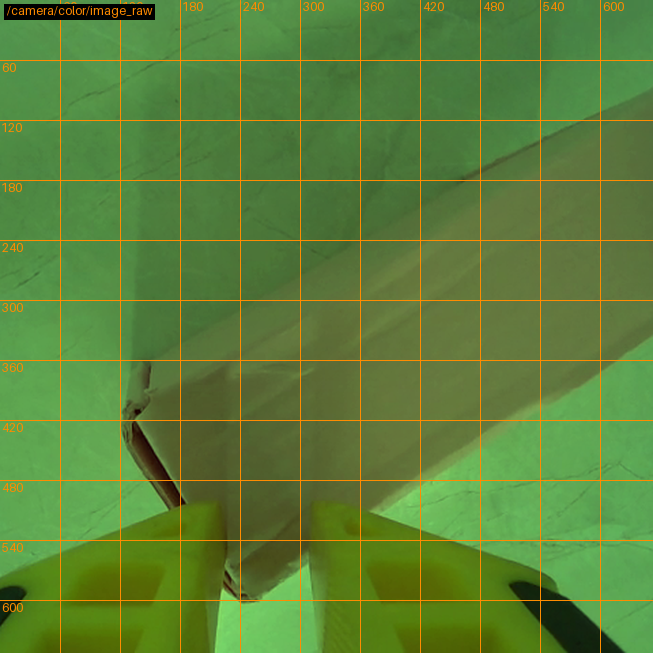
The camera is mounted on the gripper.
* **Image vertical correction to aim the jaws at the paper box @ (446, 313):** Up.
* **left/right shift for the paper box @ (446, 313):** Right: 1.3 in.
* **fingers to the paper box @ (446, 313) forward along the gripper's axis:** 0.9 in.
